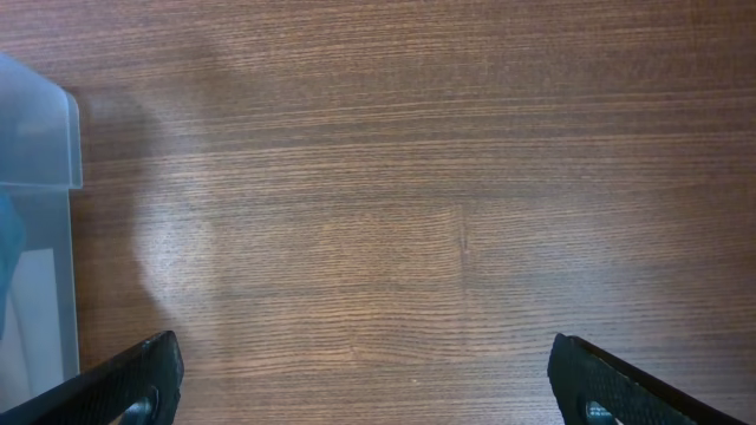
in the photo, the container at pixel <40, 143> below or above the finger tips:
above
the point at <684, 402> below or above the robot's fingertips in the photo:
below
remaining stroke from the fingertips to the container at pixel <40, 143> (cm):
15.1
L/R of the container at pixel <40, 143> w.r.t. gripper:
left
